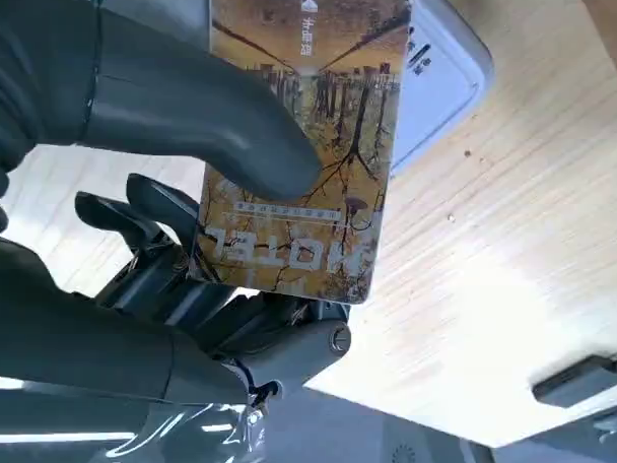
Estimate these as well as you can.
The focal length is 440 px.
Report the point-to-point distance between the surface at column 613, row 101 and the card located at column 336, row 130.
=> About 5.9 inches
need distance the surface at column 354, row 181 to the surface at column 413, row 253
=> About 5.7 inches
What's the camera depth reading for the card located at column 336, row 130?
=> About 4.6 inches
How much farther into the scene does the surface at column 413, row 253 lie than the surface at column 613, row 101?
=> About 2.3 inches
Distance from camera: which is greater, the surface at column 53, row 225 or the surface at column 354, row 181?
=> The surface at column 53, row 225
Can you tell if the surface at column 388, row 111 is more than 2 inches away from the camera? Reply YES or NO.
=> YES
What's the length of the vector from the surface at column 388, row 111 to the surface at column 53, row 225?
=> About 7.4 inches
